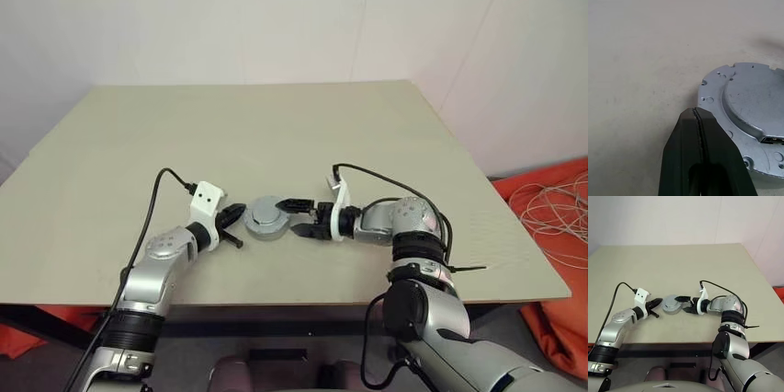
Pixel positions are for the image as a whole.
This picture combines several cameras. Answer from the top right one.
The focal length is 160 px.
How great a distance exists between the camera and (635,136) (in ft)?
0.39

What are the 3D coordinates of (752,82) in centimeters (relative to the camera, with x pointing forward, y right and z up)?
(12.6, 5.0, 1.2)

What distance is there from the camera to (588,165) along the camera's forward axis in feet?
0.34

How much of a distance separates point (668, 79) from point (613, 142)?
0.258 ft

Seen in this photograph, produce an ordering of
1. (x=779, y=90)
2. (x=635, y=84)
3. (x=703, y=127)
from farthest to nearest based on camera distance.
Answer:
1. (x=635, y=84)
2. (x=779, y=90)
3. (x=703, y=127)

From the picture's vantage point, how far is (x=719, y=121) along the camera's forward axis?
10.8 centimetres

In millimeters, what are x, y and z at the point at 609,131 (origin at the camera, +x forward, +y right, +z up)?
(119, -58, -26)

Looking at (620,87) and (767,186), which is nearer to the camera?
(767,186)

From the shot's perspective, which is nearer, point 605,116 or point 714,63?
point 605,116

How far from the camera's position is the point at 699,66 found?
180mm

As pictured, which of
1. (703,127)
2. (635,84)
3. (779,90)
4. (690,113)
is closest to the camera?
(703,127)

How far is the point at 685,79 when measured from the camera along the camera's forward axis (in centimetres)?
16.4

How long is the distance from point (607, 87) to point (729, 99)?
11.1 centimetres

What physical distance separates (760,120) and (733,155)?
0.166ft

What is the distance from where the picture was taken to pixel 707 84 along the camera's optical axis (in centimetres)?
13.0

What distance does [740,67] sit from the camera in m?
0.14

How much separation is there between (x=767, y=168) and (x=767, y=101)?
0.04 metres

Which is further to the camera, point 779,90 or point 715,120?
point 779,90

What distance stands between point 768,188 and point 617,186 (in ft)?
0.31

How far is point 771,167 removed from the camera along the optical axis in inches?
3.64

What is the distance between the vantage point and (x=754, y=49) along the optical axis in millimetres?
211

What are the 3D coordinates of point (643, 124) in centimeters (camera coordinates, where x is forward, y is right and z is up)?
(12.6, -3.3, -2.1)

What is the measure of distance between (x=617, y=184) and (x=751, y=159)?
0.08 metres
